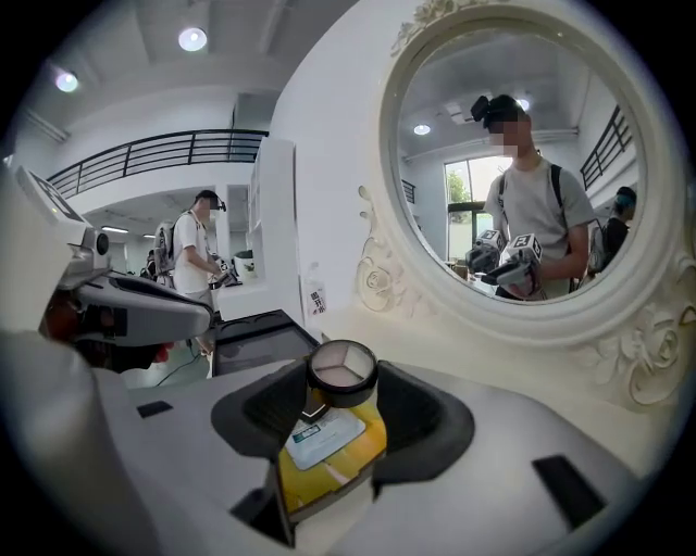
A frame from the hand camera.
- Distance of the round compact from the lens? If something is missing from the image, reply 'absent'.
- 9.7 centimeters.
